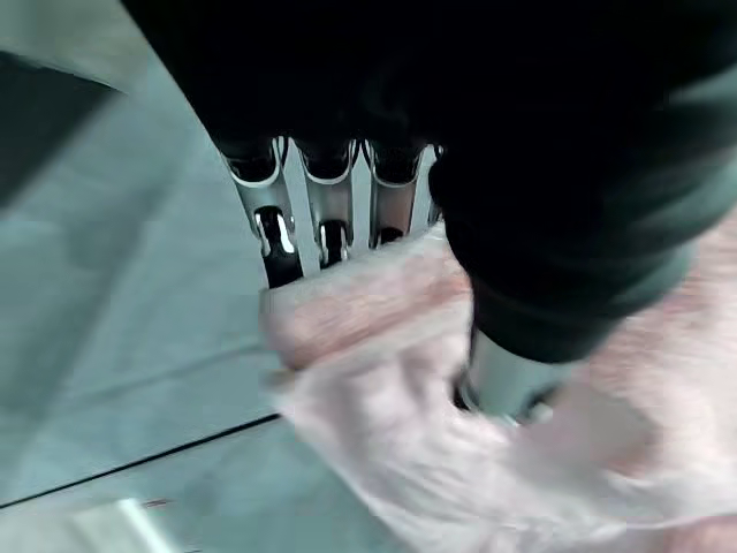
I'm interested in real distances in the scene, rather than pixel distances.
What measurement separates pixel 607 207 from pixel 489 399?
77 mm

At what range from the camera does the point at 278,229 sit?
137mm

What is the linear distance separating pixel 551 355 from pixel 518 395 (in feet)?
0.088

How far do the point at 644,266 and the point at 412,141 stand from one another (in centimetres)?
4.3

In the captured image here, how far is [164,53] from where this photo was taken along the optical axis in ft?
0.165

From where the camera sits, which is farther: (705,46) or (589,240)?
(589,240)

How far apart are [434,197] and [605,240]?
1.25 inches

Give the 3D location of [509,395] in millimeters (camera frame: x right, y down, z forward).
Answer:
(39, 29, 107)

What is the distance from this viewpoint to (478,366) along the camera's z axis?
106mm

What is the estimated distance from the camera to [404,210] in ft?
0.522

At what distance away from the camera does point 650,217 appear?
0.169 feet

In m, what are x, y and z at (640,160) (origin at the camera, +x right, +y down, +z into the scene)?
(0.034, -0.018, 0.046)

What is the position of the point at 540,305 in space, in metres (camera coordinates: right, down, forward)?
(0.032, 0.002, 0.070)

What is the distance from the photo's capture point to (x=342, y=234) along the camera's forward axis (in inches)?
6.11

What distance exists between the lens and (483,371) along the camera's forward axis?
105 mm

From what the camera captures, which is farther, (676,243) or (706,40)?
(676,243)

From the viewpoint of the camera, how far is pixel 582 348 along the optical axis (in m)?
0.079

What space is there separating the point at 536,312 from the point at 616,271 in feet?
0.055

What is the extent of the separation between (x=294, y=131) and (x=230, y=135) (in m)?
0.012

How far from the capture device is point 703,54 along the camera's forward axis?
0.120 feet
